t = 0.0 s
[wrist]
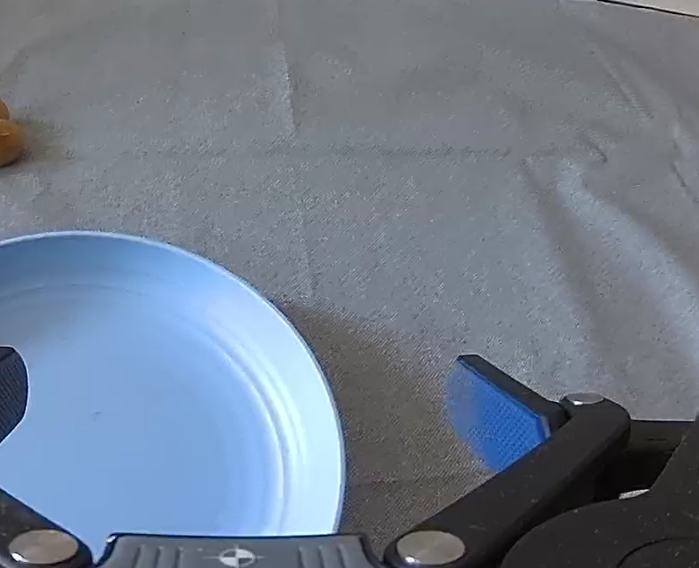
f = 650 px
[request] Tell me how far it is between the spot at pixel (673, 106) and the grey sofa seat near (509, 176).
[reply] 19.5 centimetres
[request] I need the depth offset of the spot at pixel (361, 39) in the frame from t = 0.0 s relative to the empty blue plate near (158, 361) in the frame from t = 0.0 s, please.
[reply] 18.8 centimetres
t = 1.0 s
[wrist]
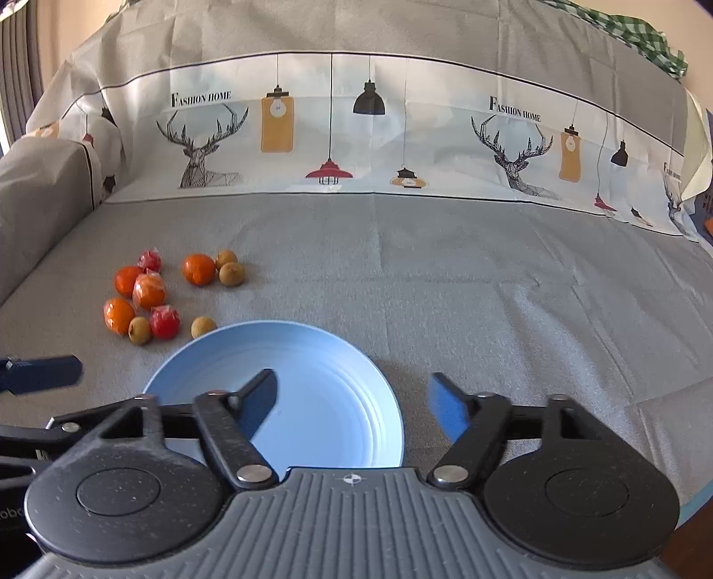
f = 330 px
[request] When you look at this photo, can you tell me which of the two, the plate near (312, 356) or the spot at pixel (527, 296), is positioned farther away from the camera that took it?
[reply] The spot at pixel (527, 296)
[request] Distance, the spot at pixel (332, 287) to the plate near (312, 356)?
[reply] 10.2 centimetres
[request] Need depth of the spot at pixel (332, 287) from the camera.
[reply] 35.8 centimetres
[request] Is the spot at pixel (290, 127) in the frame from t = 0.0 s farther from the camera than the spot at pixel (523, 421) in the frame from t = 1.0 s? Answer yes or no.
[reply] Yes
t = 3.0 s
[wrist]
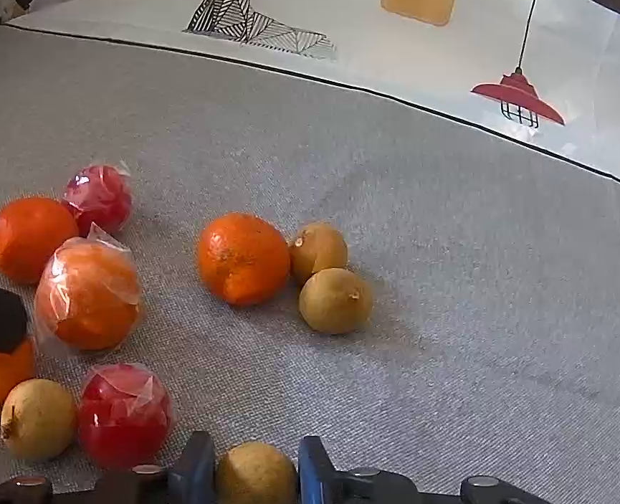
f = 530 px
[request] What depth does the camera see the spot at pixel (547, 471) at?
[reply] 18.3 centimetres
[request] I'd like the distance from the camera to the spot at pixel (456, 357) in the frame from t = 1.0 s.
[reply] 29.6 centimetres
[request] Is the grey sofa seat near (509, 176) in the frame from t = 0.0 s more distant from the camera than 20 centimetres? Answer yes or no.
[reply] Yes
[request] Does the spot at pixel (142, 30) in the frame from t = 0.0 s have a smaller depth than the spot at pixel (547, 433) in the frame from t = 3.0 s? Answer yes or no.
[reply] No
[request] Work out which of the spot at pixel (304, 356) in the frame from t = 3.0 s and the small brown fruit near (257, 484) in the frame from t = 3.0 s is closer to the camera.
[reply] The small brown fruit near (257, 484) in the frame from t = 3.0 s
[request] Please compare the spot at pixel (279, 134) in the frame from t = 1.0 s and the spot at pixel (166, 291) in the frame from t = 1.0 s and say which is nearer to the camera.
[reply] The spot at pixel (166, 291) in the frame from t = 1.0 s
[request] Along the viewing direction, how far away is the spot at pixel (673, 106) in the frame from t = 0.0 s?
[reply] 45.6 centimetres
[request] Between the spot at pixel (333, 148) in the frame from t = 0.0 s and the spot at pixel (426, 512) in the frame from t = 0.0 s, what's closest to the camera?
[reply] The spot at pixel (426, 512) in the frame from t = 0.0 s
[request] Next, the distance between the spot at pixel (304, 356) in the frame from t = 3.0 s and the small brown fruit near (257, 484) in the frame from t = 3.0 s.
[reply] 8.4 centimetres
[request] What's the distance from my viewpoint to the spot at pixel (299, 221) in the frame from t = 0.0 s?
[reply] 32.8 centimetres
